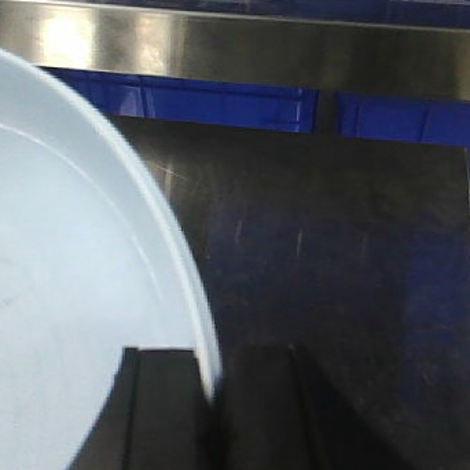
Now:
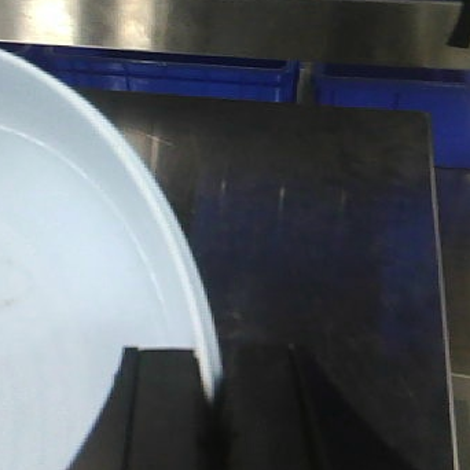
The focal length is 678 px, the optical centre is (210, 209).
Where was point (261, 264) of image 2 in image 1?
[282, 321]
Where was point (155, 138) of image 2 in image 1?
[170, 171]
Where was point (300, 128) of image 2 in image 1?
[325, 162]
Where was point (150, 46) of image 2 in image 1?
[165, 71]
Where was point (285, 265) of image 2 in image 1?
[308, 323]
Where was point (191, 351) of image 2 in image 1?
on the gripper
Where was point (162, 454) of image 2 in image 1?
on the gripper
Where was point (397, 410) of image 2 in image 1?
out of view
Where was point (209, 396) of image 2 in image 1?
on the gripper
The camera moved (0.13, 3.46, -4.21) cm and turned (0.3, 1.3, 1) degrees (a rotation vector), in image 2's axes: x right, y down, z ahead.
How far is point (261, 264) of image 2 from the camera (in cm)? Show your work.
In image 1: (282, 321)
Lens distortion: small
Without the rotation = (282, 321) rotated by (-0.3, -1.3, -1) degrees = (269, 323)
Disparity in y = 323 - 264 = 59 px
Pixels from centre = 323 - 209 = 114 px
Depth = (focal length * move down - pixels from centre * move ahead) / disparity = (678 * 3.46 - 114 * (-4.21)) / 59 = (2345.88 - (-479.94)) / 59 = 2825.82 / 59 = 47.9 cm
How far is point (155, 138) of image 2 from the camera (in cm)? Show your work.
In image 1: (170, 171)
Lens distortion: small
Without the rotation = (170, 171) rotated by (-0.3, -1.3, -1) degrees = (154, 175)
Disparity in y = 175 - 138 = 37 px
Pixels from centre = 175 - 209 = -34 px
Depth = (focal length * move down - pixels from centre * move ahead) / disparity = (678 * 3.46 - (-34) * (-4.21)) / 37 = (2345.88 - 143.14) / 37 = 2202.74 / 37 = 59.5 cm
